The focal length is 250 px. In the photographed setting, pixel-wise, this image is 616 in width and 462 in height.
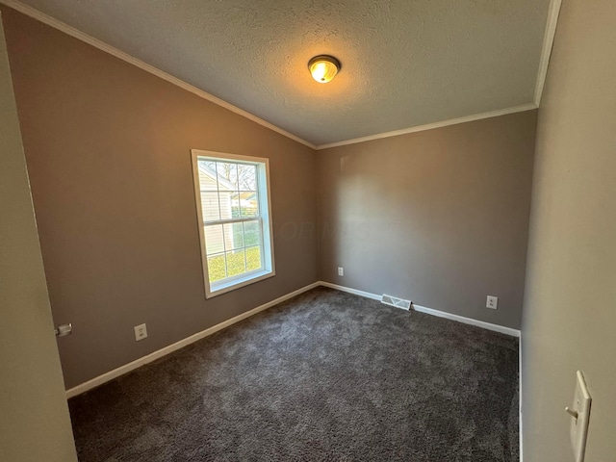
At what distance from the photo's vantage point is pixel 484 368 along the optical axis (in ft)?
6.49

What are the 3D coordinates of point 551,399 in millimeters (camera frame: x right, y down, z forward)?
(686, 477, 717)

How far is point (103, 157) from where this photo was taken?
1.89 metres

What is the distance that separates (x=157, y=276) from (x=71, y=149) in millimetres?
1119

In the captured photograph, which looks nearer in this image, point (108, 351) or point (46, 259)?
point (46, 259)

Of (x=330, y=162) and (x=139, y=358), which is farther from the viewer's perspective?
(x=330, y=162)

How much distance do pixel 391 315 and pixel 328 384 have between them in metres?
1.30

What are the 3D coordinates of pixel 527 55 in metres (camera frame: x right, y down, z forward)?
(1.33, -1.06, 1.53)

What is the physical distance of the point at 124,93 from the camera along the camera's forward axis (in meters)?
1.96

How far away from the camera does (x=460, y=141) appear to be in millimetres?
2484

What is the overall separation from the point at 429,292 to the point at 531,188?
1.37m

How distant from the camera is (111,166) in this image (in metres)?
1.93

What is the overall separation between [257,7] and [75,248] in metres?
1.98

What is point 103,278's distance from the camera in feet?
6.37

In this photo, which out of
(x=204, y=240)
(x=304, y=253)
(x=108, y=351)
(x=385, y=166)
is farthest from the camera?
(x=304, y=253)

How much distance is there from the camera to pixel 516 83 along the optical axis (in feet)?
5.96

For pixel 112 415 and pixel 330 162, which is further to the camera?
pixel 330 162

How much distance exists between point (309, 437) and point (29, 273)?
1545mm

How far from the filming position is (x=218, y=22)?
153cm

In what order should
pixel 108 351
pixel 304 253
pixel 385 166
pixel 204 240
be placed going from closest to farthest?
pixel 108 351
pixel 204 240
pixel 385 166
pixel 304 253

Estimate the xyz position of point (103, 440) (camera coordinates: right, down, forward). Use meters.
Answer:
(-1.20, 1.23, 1.49)

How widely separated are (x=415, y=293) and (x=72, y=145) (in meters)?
3.39

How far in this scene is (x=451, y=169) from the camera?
256 cm
